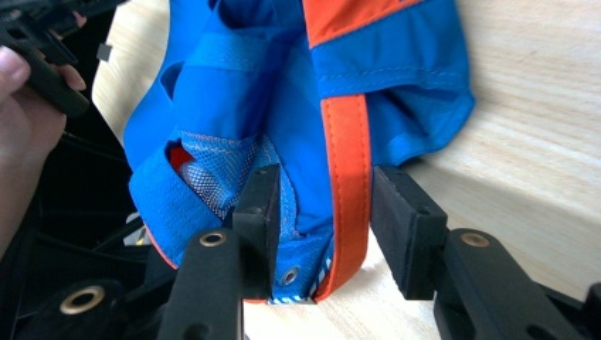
Input: camera distance: the spot at pixel <37, 274> less than the spot at pixel <306, 114>?
Output: no
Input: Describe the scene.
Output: A blue fabric item with orange trim and a mesh section lies over a pale wood-grain surface. Two black gripper jaws reach in from the bottom, on either side of an orange strip. At the left edge, a hand holds a black device.
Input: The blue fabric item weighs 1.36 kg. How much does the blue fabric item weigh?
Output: 1.36 kg
Input: distance camera the spot at pixel <410, 91>
Output: 10.8 centimetres.
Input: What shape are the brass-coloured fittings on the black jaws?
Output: Round
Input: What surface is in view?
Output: A light wood-grain surface
Input: Tell me the distance from the camera to the orange strap at <347, 176>.
Output: It's 8.9 centimetres away.
